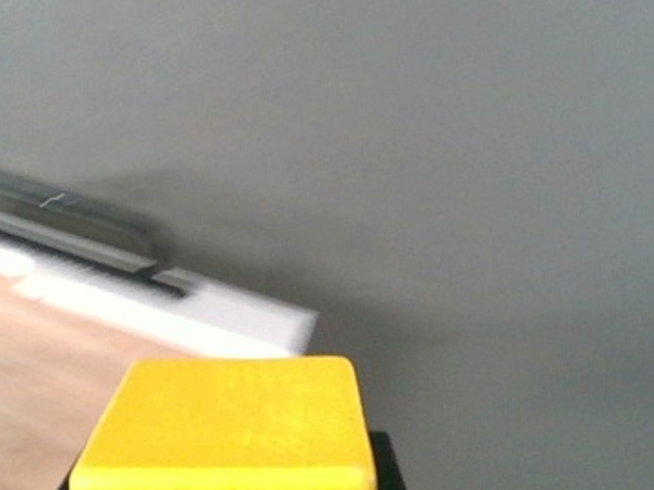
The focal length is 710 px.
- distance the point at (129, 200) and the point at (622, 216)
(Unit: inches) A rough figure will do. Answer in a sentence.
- Measured point to point, the point at (129, 200) and the point at (622, 216) are 13in apart.
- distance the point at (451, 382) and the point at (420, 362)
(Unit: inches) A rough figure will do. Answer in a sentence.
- Measured point to point, the point at (451, 382) and the point at (420, 362) are 1in apart.
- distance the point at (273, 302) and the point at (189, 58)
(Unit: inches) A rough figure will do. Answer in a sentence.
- Measured point to point, the point at (273, 302) and the point at (189, 58) are 7in apart.
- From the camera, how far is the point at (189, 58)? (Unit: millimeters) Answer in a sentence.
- The depth of the point at (189, 58) is 478mm.
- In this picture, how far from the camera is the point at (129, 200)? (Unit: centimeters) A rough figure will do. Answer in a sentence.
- The estimated depth of the point at (129, 200) from the camera is 50cm.
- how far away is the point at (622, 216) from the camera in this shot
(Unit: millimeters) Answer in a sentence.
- From the viewpoint of this photo, the point at (622, 216) is 486mm away.
